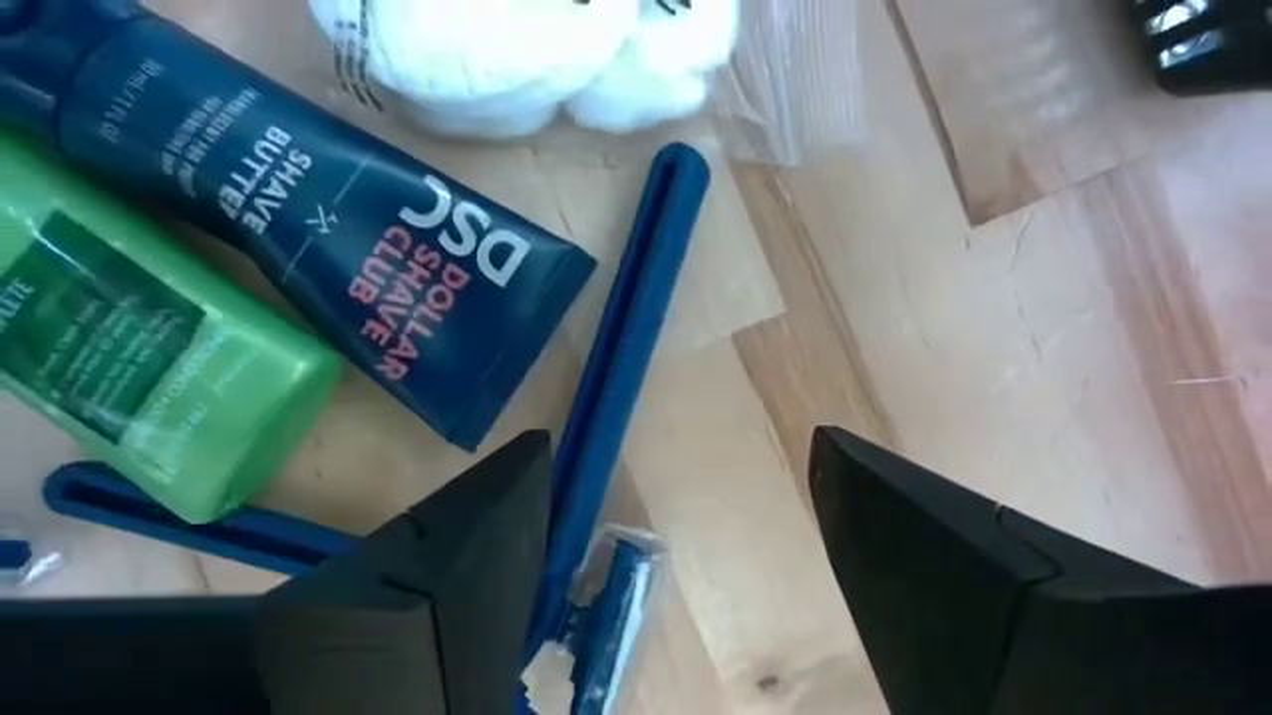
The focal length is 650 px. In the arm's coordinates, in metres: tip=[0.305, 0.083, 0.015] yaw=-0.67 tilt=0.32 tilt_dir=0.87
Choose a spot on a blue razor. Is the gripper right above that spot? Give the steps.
Blue razor: pixel (627, 378)
Going straight down, the gripper lands at: (683, 440)
Error right in the picture ≈ -0.011 m
Error up in the picture ≈ 0.013 m
Picture right, in the arm's axes = (cos(yaw), sin(yaw)) = (cos(-0.67), sin(-0.67)) = (0.784, -0.621)
Picture up, in the arm's axes = (-sin(yaw), cos(yaw)) = (0.621, 0.784)
Move = error right × picture right + error up × picture up = -0.011 × (0.784, -0.621) + 0.013 × (0.621, 0.784) = (-0.001, 0.017) m
New position = tip + move = (0.305, 0.083) + (-0.001, 0.017) = (0.304, 0.100) m
Distance to move = √((-0.001)² + 0.017²) = 0.017 m
Lined up (within 0.02 m)? 0.017 < 0.02, so yes
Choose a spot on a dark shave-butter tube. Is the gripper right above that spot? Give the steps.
Dark shave-butter tube: pixel (299, 237)
Going straight down, the gripper lands at: (683, 440)
Error right in the picture ≈ -0.065 m
Error up in the picture ≈ 0.037 m
Picture right, in the arm's axes = (cos(yaw), sin(yaw)) = (cos(-0.67), sin(-0.67)) = (0.784, -0.621)
Picture up, in the arm's axes = (-sin(yaw), cos(yaw)) = (0.621, 0.784)
Move = error right × picture right + error up × picture up = -0.065 × (0.784, -0.621) + 0.037 × (0.621, 0.784) = (-0.028, 0.069) m
New position = tip + move = (0.305, 0.083) + (-0.028, 0.069) = (0.277, 0.152) m
Distance to move = √((-0.028)² + 0.069²) = 0.074 m
Lined up (within 0.02 m)? 0.074 ≥ 0.02, so no
